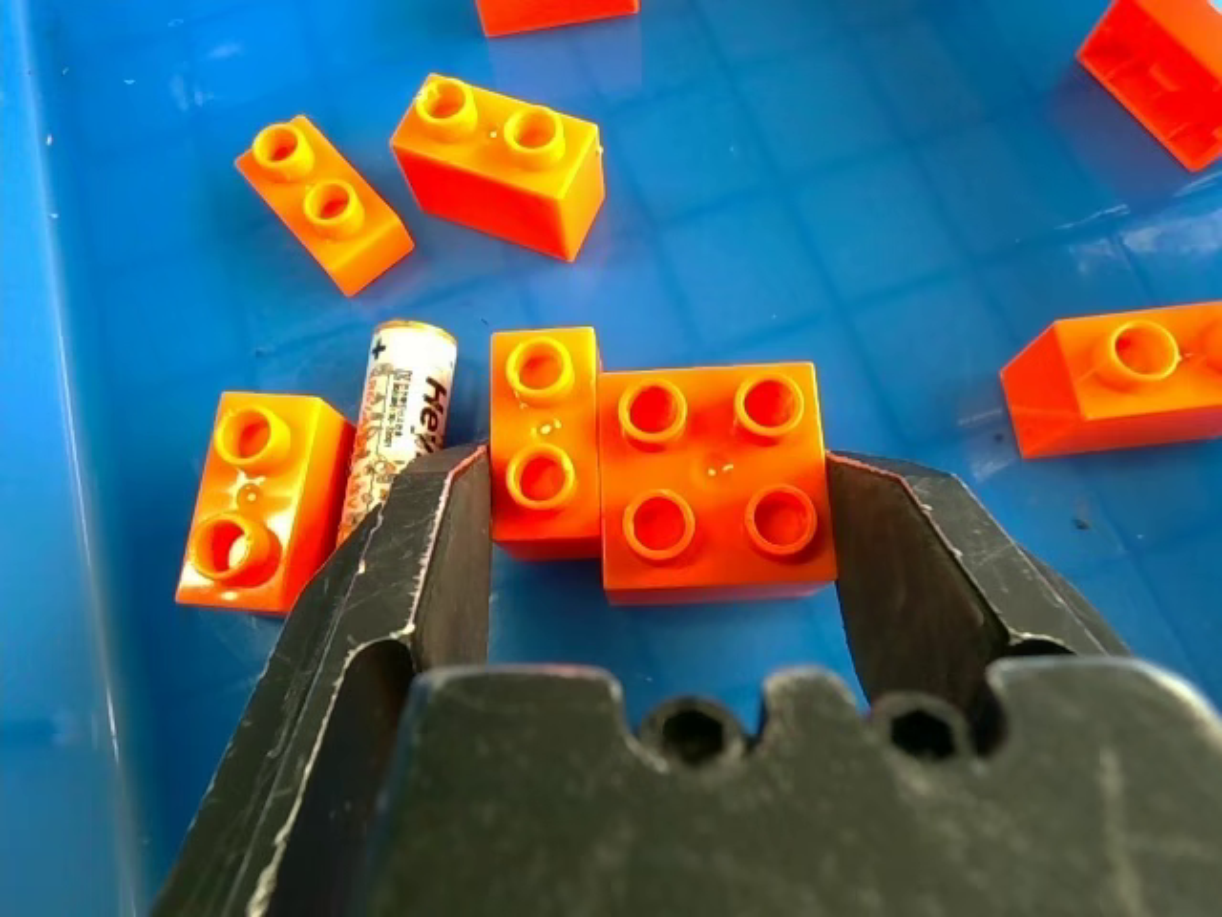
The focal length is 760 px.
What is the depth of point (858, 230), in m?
0.13
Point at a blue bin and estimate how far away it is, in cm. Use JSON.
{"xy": [875, 190], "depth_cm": 13.3}
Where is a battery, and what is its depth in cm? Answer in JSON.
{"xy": [409, 377], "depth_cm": 11.4}
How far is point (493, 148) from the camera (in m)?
0.12
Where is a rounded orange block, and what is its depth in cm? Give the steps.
Location: (264, 524)
Opposite edges: (246, 608), (292, 395)
Size in the image = √((292 - 246)² + (608 - 395)²) = 218 px
Real size ≈ 3.0 cm
Depth = focal length · real size / size in the image = 760 · 3.0 / 218 = 10.5 cm
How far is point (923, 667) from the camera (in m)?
0.08
